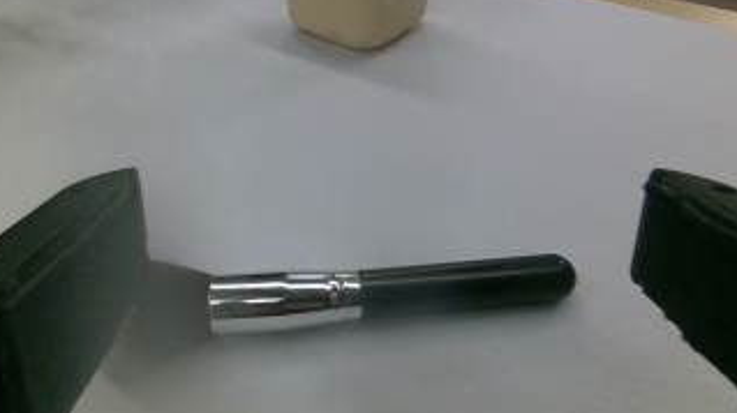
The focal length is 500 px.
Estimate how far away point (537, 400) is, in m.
0.16
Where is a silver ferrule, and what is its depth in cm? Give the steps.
Location: (259, 303)
Opposite edges: (208, 306), (358, 297)
Span in pixels = √((358 - 208)² + (306 - 297)²) = 150 px
True span ≈ 5.0 cm
Depth = focal length · true span / span in pixels = 500 · 5.0 / 150 = 16.7 cm
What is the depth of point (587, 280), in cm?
19.2
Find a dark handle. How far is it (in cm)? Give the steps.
Location: (525, 280)
Opposite edges: (363, 295), (575, 276)
Span in pixels = √((575 - 363)² + (295 - 276)²) = 213 px
True span ≈ 7.6 cm
Depth = focal length · true span / span in pixels = 500 · 7.6 / 213 = 17.8 cm
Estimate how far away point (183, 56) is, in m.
0.34
